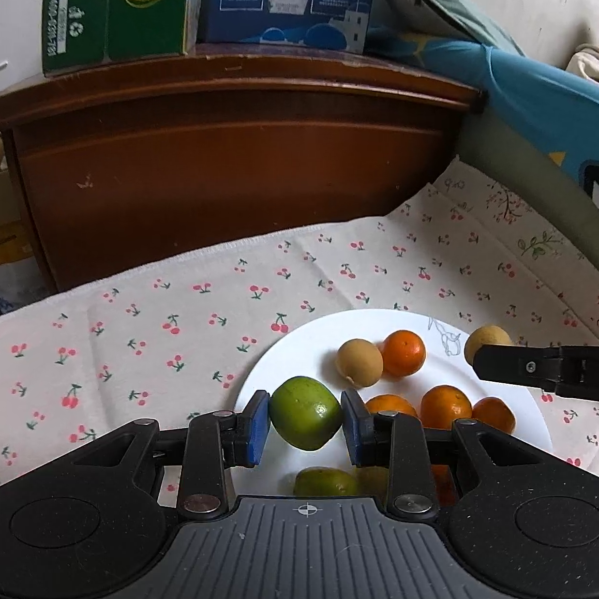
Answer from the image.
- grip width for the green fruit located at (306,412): 1.2 inches
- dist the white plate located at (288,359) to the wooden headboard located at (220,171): 7.2 inches
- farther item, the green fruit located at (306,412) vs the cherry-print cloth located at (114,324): The cherry-print cloth
